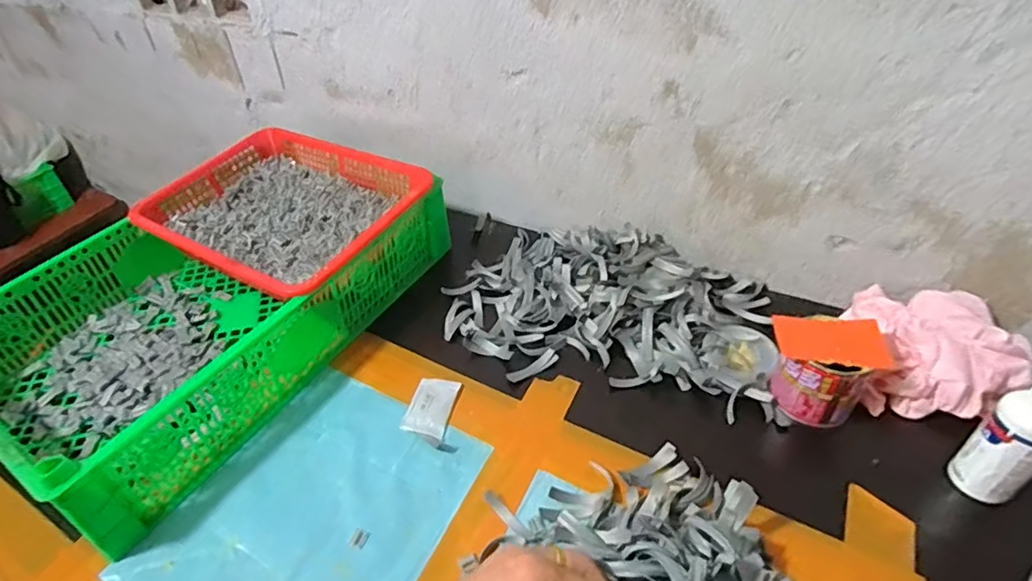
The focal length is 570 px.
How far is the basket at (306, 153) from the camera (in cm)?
67.6
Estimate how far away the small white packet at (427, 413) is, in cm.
53.8
